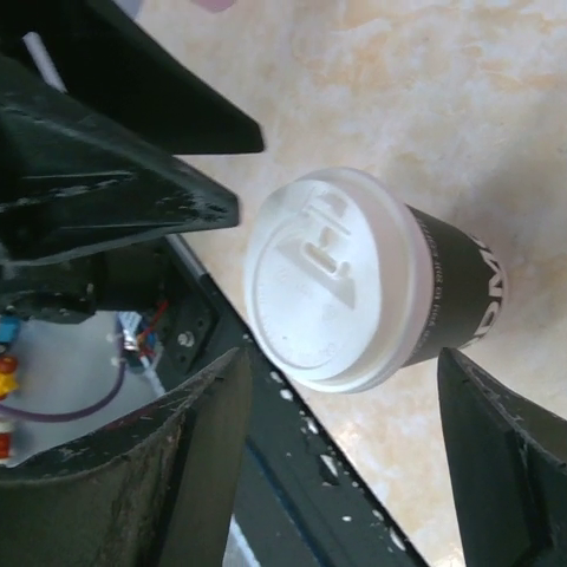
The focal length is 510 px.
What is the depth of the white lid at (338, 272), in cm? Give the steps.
Actual size ≈ 8.5 cm
Endpoints: (338, 169), (338, 391)
Apparent size = 391 - 169 = 222 px
Distance = focal length * actual size / apparent size = 510 * 8.5 / 222 = 19.5 cm
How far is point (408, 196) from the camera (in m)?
0.318
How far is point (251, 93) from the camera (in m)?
0.426
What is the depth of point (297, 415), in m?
0.368
